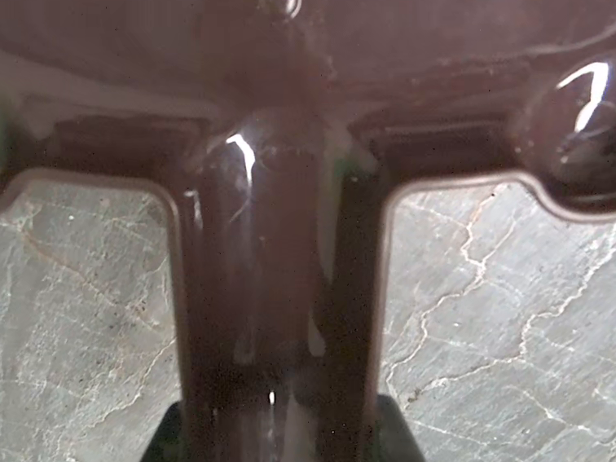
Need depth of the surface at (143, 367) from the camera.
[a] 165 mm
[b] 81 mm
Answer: a
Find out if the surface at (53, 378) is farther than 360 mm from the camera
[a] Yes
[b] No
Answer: b
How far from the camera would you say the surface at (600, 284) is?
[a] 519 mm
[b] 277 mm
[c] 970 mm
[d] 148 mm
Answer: d
